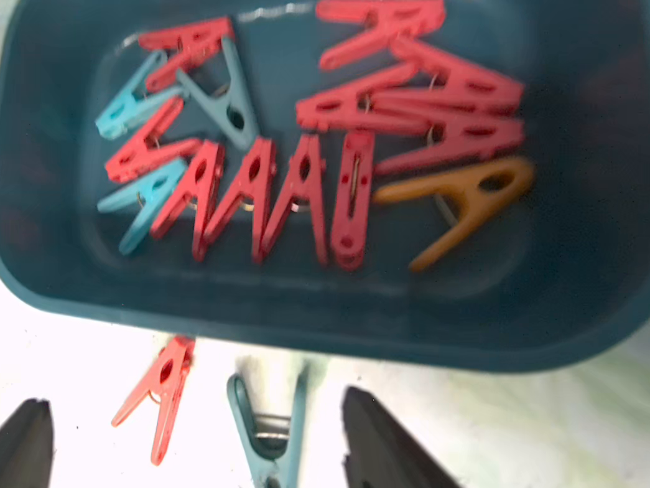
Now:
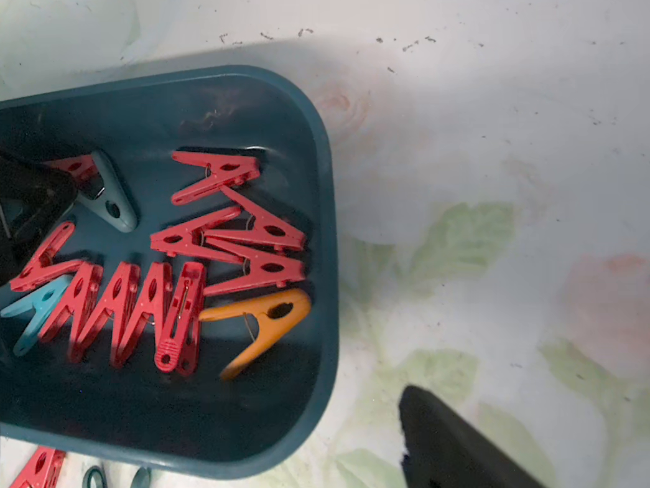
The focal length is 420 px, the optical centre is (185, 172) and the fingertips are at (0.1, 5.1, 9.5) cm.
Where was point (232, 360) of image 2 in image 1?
[429, 245]
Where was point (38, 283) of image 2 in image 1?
[143, 170]
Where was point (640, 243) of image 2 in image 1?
out of view
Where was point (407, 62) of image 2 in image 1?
out of view
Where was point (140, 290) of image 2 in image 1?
[287, 169]
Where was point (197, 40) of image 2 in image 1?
out of view
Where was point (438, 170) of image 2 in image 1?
out of view
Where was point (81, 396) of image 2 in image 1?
[215, 292]
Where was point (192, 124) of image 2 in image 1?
out of view
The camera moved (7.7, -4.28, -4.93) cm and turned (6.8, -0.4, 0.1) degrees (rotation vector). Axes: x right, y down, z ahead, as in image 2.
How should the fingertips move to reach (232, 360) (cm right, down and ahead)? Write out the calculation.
Match in image 1: (429, 245)
Lens distortion: small
With the camera's turn undone = (429, 245) rotated by (-6.8, 0.4, -0.1) degrees = (440, 298)
Disparity in x = 440 - 232 = 208 px
Pixels from centre = 440 - 185 = 255 px
Depth = (focal length * move right - pixels from centre * move ahead) / disparity = (420 * 7.7 - 255 * (-4.93)) / 208 = (3234 - (-1257.15)) / 208 = 4491.15 / 208 = 21.6 cm
Right of the camera ≈ 2.4 cm
Down from the camera ≈ 9.0 cm
From the fingertips = (right, down, depth) - fingertips = (2.4, 9.0, 21.6) - (0.1, 5.1, 9.5) = (2.3, 3.9, 12.1) cm
Would the fingertips close on that exact spot? no
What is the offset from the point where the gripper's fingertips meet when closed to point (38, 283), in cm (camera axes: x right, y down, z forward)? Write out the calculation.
Match in image 1: (143, 170)
Lens distortion: small
With the camera's turn undone = (143, 170) rotated by (-6.8, 0.4, -0.1) degrees = (146, 220)
Disparity in x = 146 - 38 = 108 px
Pixels from centre = 146 - 185 = -39 px
Depth = (focal length * move right - pixels from centre * move ahead) / disparity = (420 * 7.7 - (-39) * (-4.93)) / 108 = (3234 - 192.27) / 108 = 3041.73 / 108 = 28.2 cm
Right of the camera ≈ -9.9 cm
Down from the camera ≈ 6.9 cm
From the fingertips = (right, down, depth) - fingertips = (-9.9, 6.9, 28.2) - (0.1, 5.1, 9.5) = (-10.0, 1.8, 18.7) cm
Would the fingertips close on that exact spot? no
